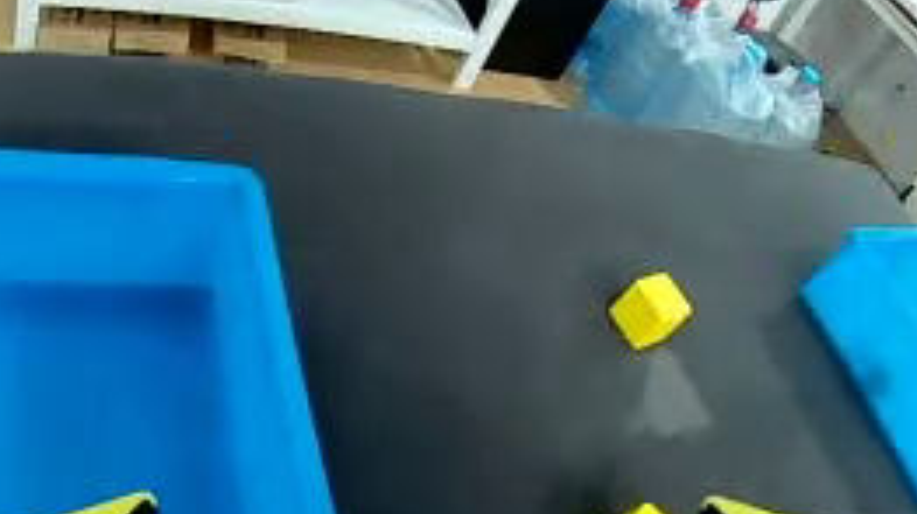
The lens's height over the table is 28 centimetres.
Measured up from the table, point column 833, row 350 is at 0 centimetres.
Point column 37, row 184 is 6 centimetres above the table.
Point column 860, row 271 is 6 centimetres above the table.
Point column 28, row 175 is 7 centimetres above the table.
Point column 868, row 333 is 4 centimetres above the table.
